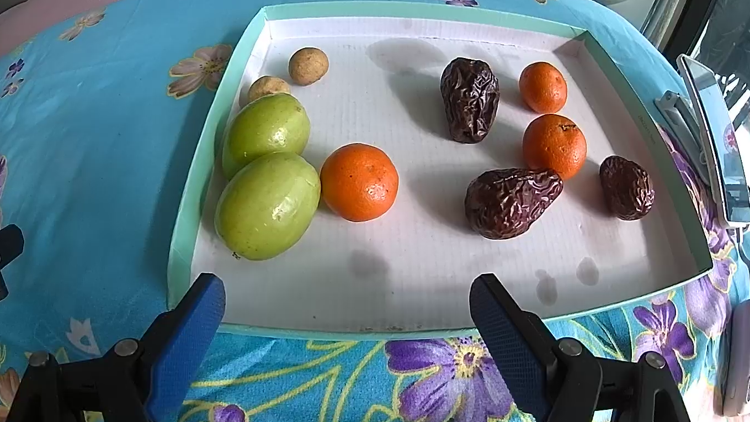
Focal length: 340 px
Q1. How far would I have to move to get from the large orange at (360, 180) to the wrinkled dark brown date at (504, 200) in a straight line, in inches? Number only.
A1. 2.6

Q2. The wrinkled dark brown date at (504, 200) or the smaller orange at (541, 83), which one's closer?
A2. wrinkled dark brown date

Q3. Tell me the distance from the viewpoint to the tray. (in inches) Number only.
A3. 5.8

